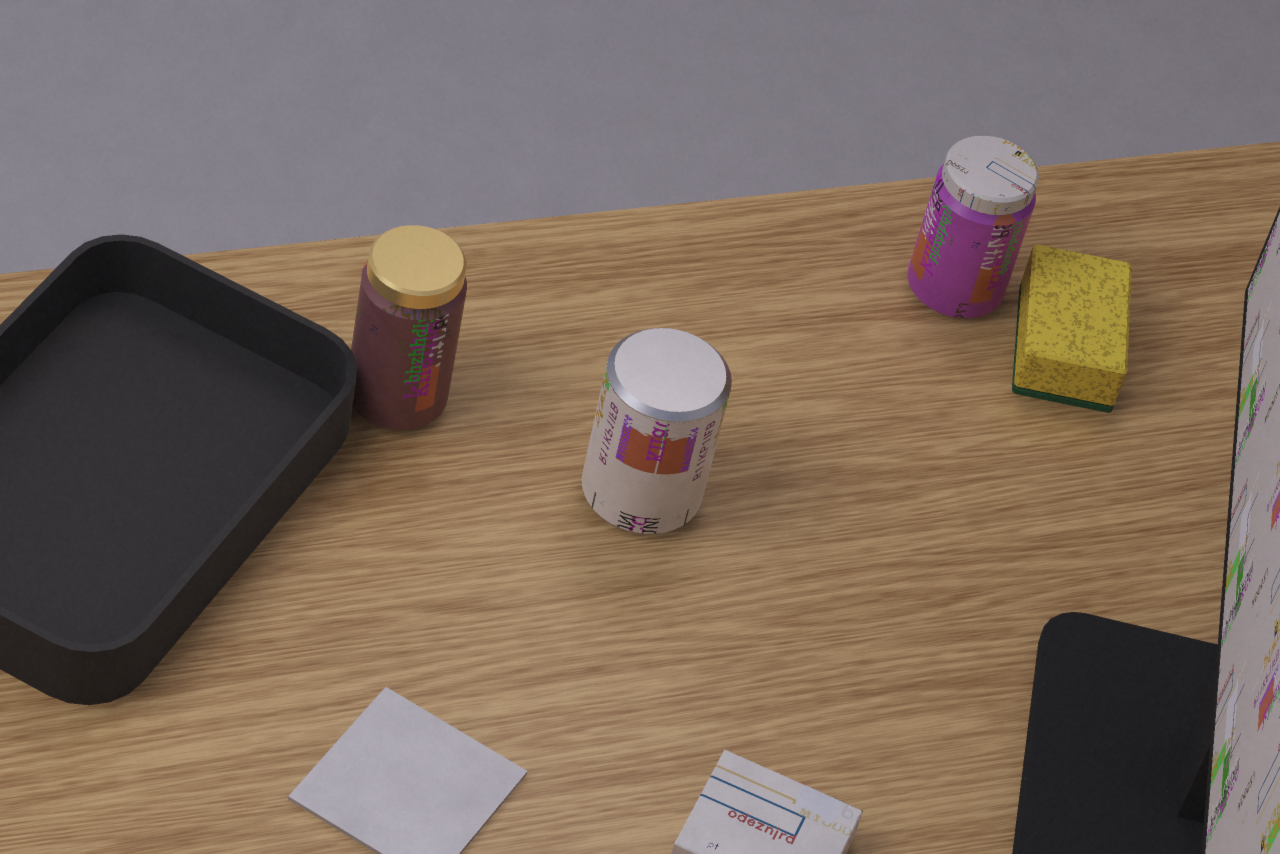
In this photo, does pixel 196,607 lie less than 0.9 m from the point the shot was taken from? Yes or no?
No
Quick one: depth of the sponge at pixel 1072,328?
2.24 m
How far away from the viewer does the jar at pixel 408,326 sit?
2.07 m
